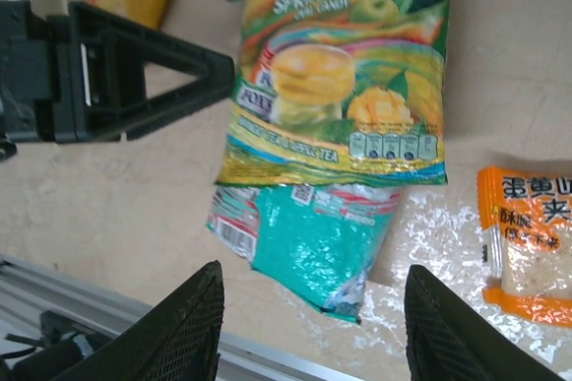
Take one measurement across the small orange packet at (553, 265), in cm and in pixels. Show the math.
Real size ≈ 7.2 cm
Edge pixels: (553, 174), (553, 325)
Size in the image = 325 − 174 = 151 px
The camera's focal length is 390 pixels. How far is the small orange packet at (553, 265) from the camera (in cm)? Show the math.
Distance = focal length × real size ÷ size in the image = 390 × 7.2 ÷ 151 = 18.6 cm
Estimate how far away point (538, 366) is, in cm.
5.6
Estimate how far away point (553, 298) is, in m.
0.181
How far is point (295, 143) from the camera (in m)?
0.207
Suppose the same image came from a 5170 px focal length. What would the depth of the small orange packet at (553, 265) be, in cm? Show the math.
Distance = focal length × real size ÷ size in the image = 5170 × 7.2 ÷ 151 = 246.5 cm
